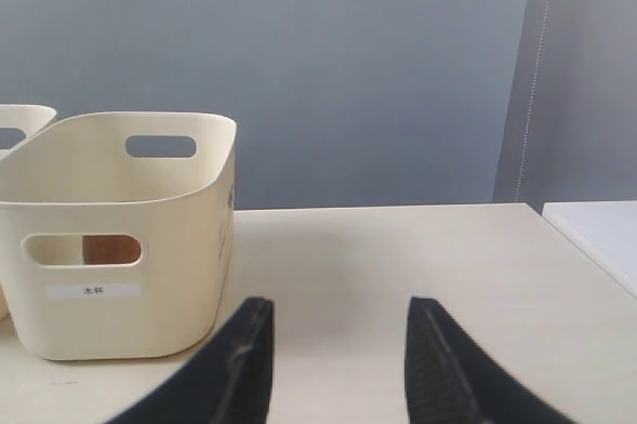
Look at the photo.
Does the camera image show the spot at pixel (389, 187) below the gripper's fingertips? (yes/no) no
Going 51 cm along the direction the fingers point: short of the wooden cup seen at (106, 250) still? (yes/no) no
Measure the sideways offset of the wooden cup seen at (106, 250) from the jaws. left: 21.8 cm
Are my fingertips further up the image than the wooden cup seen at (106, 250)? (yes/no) no
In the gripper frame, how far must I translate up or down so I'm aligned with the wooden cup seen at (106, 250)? down: 15.4 cm
